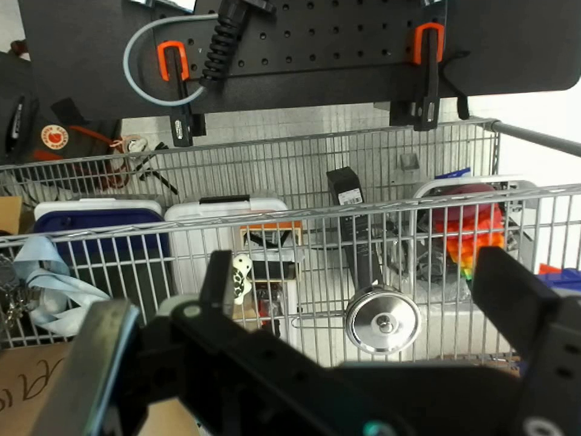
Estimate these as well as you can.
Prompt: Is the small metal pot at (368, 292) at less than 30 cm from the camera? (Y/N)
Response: N.

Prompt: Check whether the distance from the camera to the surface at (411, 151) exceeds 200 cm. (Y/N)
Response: N.

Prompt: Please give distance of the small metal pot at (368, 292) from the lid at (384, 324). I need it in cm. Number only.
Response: 5.2

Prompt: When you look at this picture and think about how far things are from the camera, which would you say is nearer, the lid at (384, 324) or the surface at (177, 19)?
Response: surface at (177, 19)

